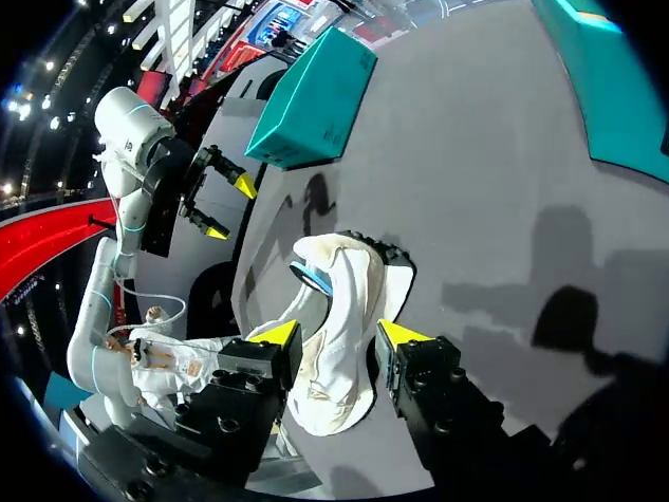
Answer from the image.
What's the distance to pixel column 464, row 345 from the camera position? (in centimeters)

~17.1 centimeters.

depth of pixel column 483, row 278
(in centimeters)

~17.1 centimeters.

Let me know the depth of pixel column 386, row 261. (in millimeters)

~238 millimeters.

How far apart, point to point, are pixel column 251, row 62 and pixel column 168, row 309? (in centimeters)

~317.9 centimeters.

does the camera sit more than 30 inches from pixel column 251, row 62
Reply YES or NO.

YES.

